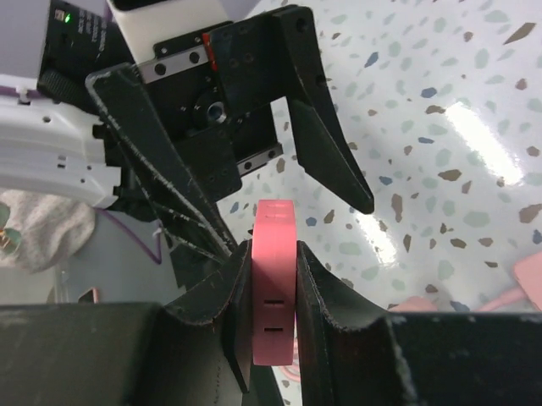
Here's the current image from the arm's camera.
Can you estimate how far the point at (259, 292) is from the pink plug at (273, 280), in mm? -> 6 millimetres
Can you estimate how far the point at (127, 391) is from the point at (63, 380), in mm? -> 6 millimetres
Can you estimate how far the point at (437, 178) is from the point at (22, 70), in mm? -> 658 millimetres
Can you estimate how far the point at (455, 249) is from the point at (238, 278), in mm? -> 284 millimetres
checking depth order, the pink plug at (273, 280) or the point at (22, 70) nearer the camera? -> the pink plug at (273, 280)
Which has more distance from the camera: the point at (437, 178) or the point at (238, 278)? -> the point at (437, 178)
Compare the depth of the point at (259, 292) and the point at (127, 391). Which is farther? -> the point at (259, 292)
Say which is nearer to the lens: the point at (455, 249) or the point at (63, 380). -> the point at (63, 380)
